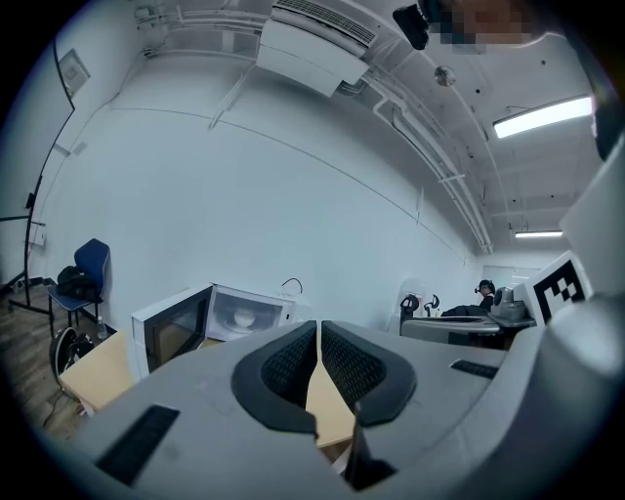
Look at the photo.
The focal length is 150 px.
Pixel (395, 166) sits 1.62 meters from the camera.
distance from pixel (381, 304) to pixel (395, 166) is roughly 1.71 meters
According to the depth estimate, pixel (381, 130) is 1.56 meters from the camera.
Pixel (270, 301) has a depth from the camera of 0.55 meters.
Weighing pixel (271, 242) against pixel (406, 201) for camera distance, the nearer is pixel (271, 242).
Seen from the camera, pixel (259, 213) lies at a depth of 1.03 meters.
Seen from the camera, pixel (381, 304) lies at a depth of 1.50 meters.
